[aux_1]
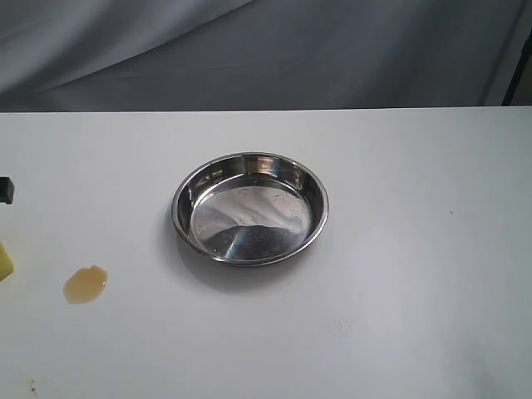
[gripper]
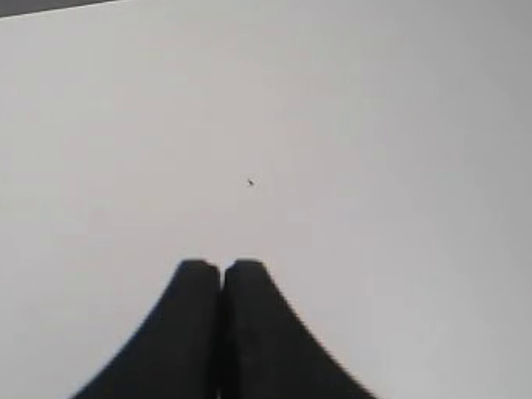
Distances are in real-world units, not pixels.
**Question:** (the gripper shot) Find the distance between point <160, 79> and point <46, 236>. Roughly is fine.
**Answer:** 7 inches.

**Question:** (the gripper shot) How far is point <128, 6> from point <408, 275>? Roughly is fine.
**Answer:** 15 inches.

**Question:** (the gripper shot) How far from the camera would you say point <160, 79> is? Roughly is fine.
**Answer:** 21 inches.

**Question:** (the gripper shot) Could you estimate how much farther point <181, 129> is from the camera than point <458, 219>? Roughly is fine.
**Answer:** 4 inches.

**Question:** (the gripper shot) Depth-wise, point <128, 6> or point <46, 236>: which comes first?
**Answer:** Point <46, 236>.

